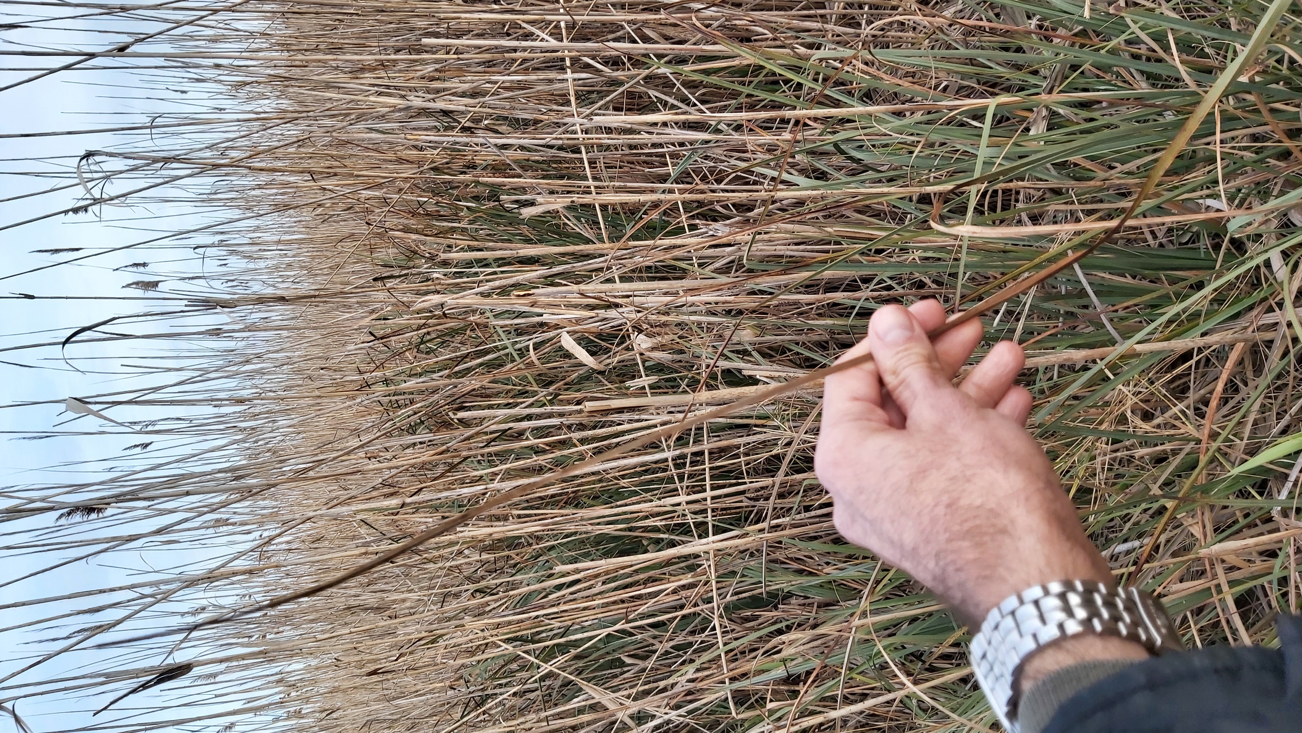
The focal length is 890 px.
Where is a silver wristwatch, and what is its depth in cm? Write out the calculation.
Location: (1060, 622)
Endpoints: (971, 662), (1154, 599)
Size in the image = √((1154 − 971)² + (662 − 599)²) = 194 px
Physical size ≈ 6.8 cm
Depth = focal length × physical size / size in the image = 890 × 6.8 / 194 = 31.2 cm
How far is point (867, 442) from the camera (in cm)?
35.0
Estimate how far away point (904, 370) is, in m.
0.36
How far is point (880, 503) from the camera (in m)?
0.35
